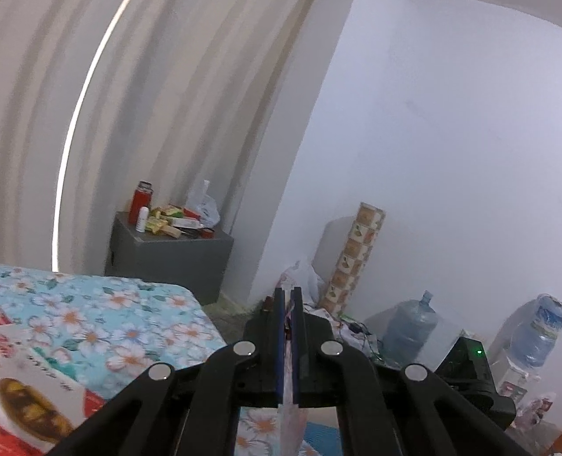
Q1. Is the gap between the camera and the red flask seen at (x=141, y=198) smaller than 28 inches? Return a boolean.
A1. False

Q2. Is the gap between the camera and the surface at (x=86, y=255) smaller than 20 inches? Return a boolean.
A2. False

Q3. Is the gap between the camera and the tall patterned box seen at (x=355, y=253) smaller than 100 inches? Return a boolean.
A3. True

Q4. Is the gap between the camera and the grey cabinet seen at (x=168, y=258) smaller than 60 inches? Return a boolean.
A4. True

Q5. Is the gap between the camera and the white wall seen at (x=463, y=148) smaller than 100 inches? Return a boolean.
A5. True

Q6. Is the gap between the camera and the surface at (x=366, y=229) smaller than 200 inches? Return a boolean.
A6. True

